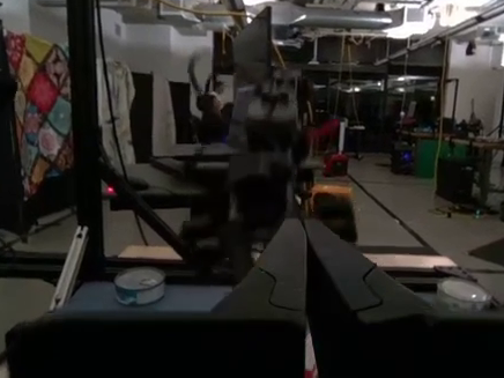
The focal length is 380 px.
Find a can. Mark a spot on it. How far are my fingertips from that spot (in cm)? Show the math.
Where the fingertips would meet: at (305, 235), depth: about 10.9 cm
Can: at (139, 281), depth: about 64.5 cm
Ahead = object depth - fingertip depth = 64.5 - 10.9 = 53.6 cm
Right of the fingertips: about -23.2 cm
Down from the fingertips: about 17.0 cm
Distance = sqrt(ahead^2 + right^2 + down^2) = sqrt(53.6^2 + (-23.2)^2 + 17.0^2) = 60.8 cm
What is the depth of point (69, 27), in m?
0.64
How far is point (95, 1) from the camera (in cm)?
66.4
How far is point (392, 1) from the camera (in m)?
4.32
